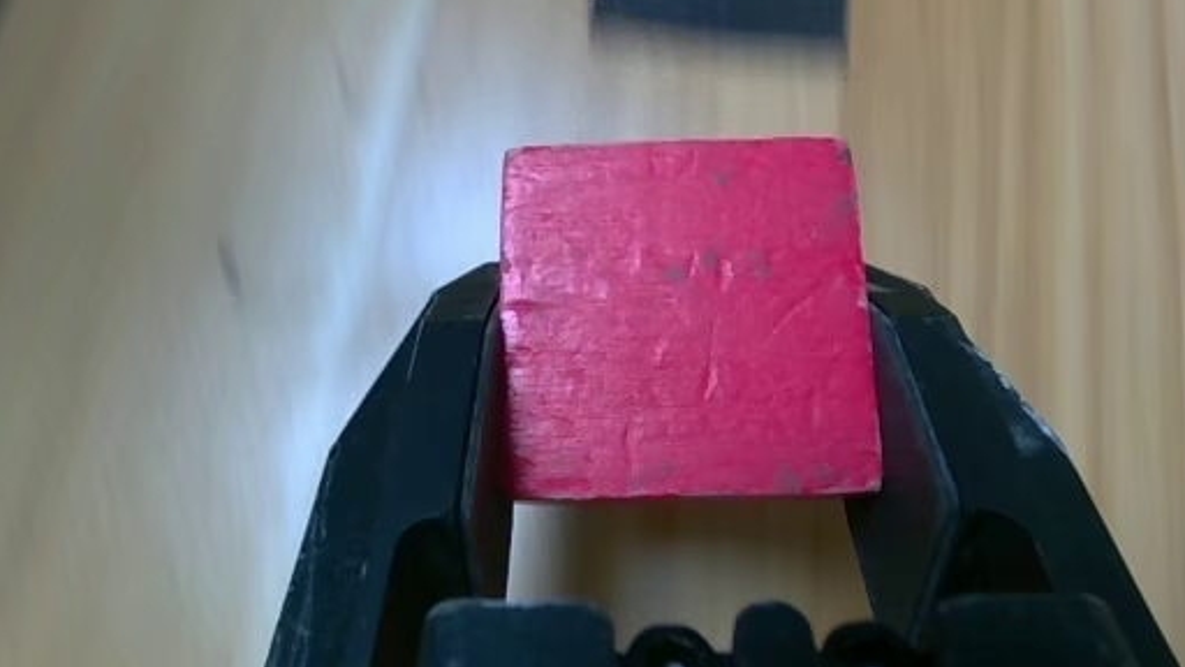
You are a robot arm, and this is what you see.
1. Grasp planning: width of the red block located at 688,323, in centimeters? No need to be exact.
around 4 cm
